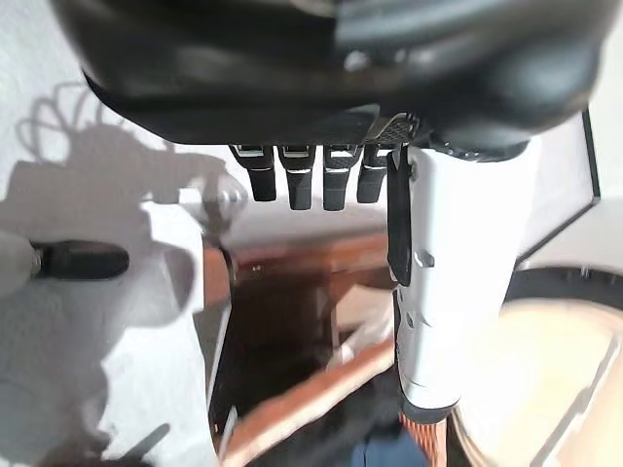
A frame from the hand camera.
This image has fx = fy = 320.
What's the camera's distance to the spot at pixel (127, 317), in centimetres? Digits only.
53.4
Order the spot at pixel (96, 239) and the spot at pixel (573, 209) by distance to the camera: which is closest?
spot at pixel (96, 239)
Looking at this photo, what's the depth of the spot at pixel (556, 302), in centimetres? Digits only.
43.4
i need the depth for the spot at pixel (228, 181)
[centimetres] Digits only.
61.5
How far back from the lens is the spot at pixel (508, 349), in centimetres? Digits only.
43.6
Estimate the true distance between the spot at pixel (96, 239) and the spot at pixel (127, 317). [centimetres] Digits only.
14.0
